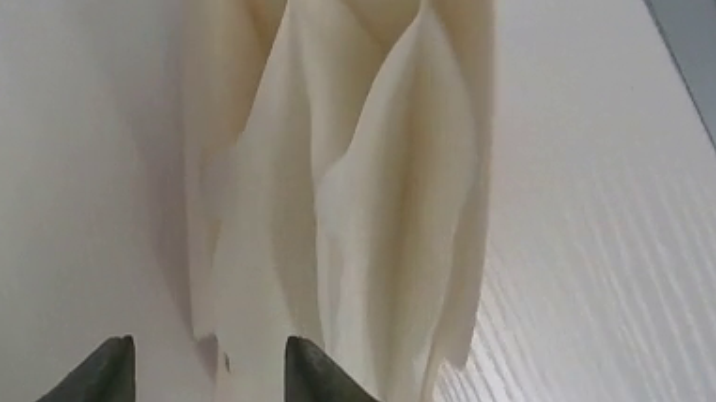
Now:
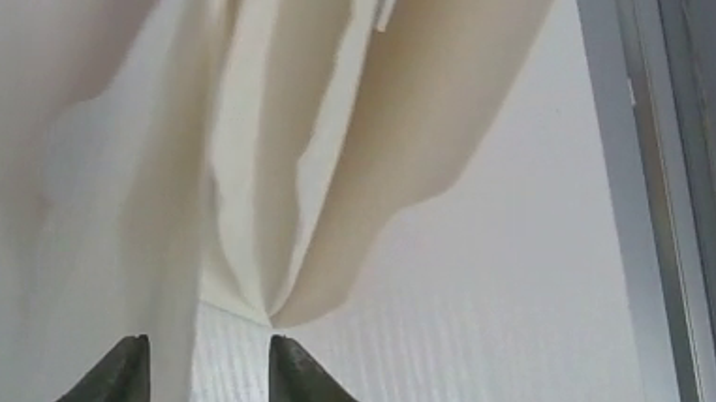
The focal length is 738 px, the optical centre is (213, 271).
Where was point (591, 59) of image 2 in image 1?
[668, 11]
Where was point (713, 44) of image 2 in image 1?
out of view
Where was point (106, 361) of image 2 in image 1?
on the gripper
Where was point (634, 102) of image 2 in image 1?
out of view
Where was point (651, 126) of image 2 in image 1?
out of view
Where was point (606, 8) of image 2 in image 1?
out of view
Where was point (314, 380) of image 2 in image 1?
on the gripper
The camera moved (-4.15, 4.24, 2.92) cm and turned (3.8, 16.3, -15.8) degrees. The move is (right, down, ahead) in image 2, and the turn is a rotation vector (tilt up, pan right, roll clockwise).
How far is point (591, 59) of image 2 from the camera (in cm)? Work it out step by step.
In image 1: (668, 11)
Lens distortion: small
Without the rotation = (668, 11) rotated by (-3.8, -16.3, 15.8) degrees = (451, 181)
Shift in x = 451 - 591 = -140 px
Pixels from centre = 451 - 213 = 238 px
Depth = (focal length × move right - pixels from centre × move ahead) / shift = (738 × (-4.15) - 238 × 2.92) / (-140) = (-3062.7 - 694.96) / (-140) = -3757.66 / (-140) = 26.8 cm
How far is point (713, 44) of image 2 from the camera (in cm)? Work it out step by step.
In image 1: out of view, so can't triangulate
Depth ≈ 29.2 cm
